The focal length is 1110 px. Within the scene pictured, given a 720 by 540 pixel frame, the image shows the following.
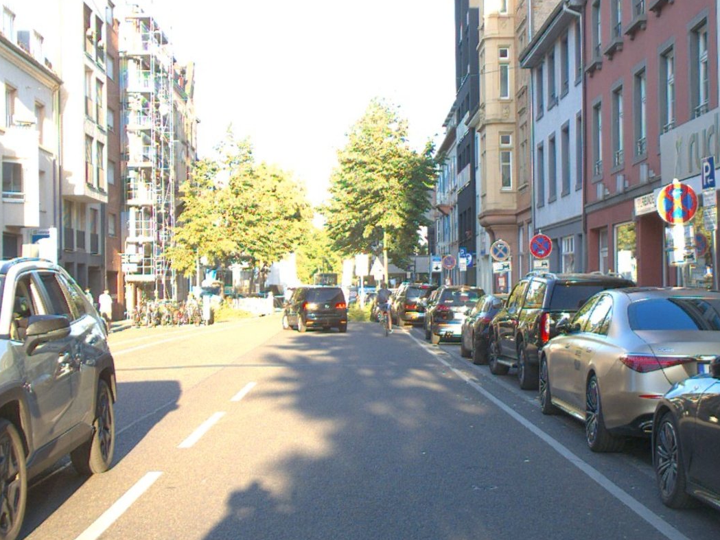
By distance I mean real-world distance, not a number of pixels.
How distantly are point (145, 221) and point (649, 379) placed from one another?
5582 cm

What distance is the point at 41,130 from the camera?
48.0 m

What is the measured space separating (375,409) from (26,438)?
24.6ft

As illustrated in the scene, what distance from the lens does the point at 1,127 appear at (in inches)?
1642

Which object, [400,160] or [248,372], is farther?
[400,160]

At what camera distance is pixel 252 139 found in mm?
65592

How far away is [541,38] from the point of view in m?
37.5

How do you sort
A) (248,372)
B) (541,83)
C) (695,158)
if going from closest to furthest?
(695,158)
(248,372)
(541,83)

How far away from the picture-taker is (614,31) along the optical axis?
29226 mm

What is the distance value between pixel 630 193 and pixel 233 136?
42.7 metres

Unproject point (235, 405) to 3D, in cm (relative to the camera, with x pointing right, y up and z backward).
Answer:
(-160, -166, -1426)

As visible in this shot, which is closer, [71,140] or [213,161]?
[71,140]

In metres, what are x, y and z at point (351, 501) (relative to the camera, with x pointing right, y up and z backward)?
(-0.06, -1.54, -7.70)

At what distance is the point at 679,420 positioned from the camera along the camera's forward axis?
25.7 feet

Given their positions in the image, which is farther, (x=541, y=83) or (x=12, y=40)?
(x=12, y=40)

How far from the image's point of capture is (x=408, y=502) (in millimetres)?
7729

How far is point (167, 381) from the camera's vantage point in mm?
18439

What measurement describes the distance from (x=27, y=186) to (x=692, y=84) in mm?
28565

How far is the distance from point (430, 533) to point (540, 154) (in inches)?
1387

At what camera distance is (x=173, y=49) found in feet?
229

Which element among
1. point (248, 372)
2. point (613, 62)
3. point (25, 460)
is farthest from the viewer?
point (613, 62)

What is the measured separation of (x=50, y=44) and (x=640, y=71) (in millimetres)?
31383

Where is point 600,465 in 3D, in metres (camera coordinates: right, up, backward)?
(2.07, -1.60, -9.49)
